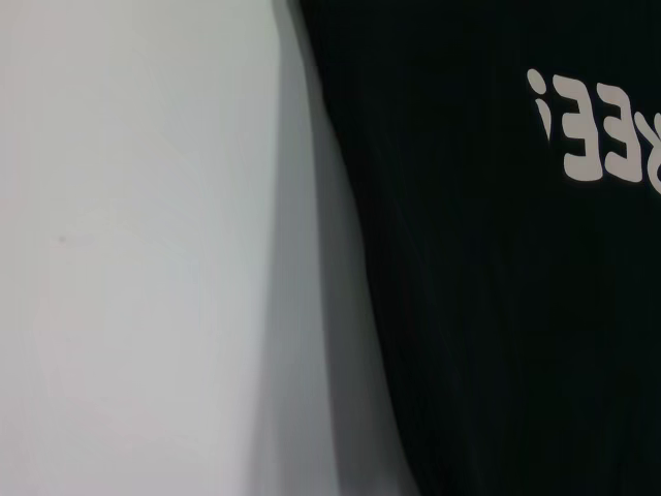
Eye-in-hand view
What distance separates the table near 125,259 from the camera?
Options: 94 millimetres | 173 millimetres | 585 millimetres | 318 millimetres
173 millimetres
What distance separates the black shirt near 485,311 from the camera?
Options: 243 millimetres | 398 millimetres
243 millimetres
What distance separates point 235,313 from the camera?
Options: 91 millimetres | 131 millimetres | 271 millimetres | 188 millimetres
188 millimetres
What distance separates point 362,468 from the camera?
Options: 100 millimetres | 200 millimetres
200 millimetres
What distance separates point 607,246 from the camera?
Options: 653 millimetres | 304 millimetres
304 millimetres
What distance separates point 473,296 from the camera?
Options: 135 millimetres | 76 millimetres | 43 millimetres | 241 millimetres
241 millimetres
